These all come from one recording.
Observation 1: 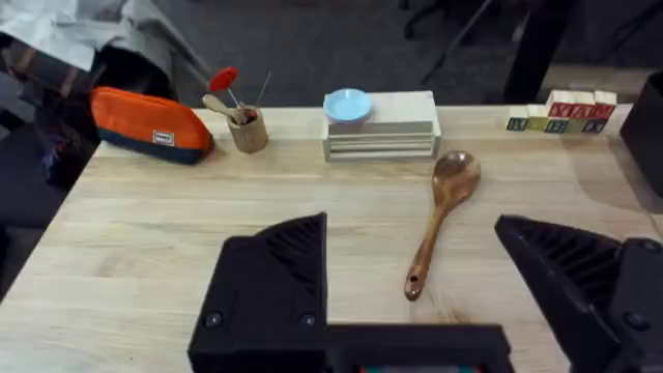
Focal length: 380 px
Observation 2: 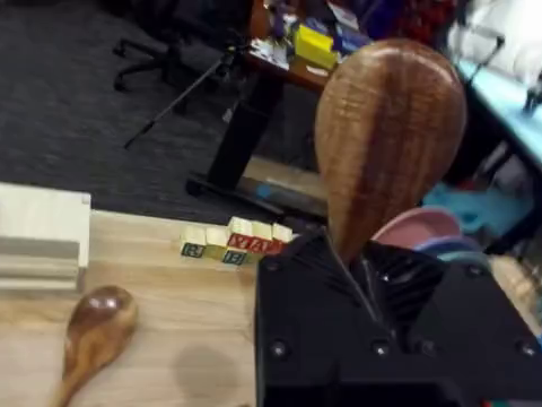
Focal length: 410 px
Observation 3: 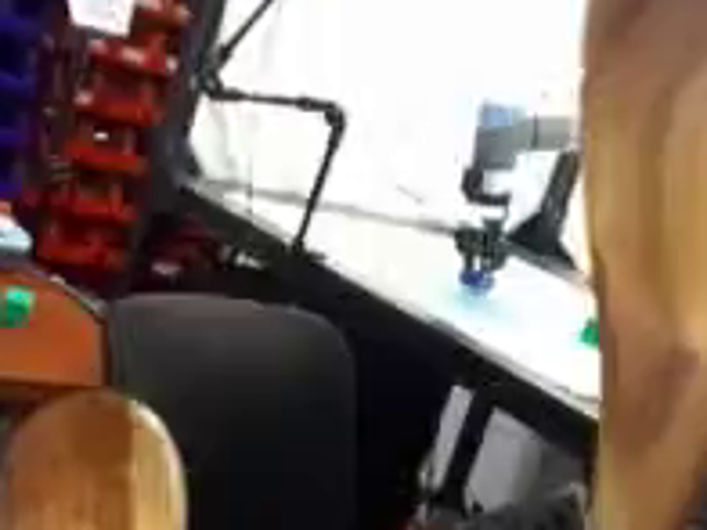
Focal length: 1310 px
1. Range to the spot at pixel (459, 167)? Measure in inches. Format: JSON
{"value_in": 98.7}
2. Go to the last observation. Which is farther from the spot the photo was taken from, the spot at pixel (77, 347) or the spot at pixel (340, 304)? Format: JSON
{"value": "spot at pixel (340, 304)"}
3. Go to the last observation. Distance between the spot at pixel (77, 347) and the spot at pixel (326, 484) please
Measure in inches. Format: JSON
{"value_in": 13.7}
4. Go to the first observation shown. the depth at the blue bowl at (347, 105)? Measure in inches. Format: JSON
{"value_in": 24.2}
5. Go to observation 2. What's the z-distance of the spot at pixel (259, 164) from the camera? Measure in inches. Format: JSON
{"value_in": 84.4}
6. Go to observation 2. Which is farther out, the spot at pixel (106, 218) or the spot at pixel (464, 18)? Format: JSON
{"value": "spot at pixel (464, 18)"}
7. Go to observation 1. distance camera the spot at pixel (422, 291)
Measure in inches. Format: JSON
{"value_in": 18.9}
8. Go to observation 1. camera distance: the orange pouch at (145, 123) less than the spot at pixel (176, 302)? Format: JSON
{"value": false}
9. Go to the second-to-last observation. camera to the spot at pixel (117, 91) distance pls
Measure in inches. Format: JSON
{"value_in": 90.5}
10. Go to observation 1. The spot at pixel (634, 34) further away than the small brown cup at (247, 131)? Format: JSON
{"value": true}
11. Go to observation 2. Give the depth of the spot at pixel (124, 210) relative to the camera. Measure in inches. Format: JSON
{"value_in": 67.7}
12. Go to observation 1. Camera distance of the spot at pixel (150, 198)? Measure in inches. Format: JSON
{"value_in": 24.2}
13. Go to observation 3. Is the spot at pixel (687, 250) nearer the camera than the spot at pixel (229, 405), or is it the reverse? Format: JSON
{"value": "spot at pixel (687, 250)"}
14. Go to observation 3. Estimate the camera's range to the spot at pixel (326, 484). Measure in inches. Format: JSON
{"value_in": 63.3}
